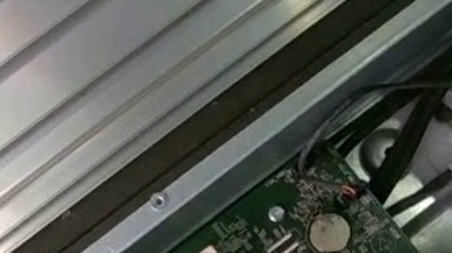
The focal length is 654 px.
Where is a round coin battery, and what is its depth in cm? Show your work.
Location: (329, 234)
Edge pixels: (308, 234), (350, 234)
Size in pixels = 350 - 308 = 42 px
Real size ≈ 2.1 cm
Depth = focal length · real size / size in pixels = 654 · 2.1 / 42 = 32.7 cm
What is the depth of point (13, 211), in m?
0.367
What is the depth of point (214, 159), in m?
0.180
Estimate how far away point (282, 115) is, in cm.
18.1
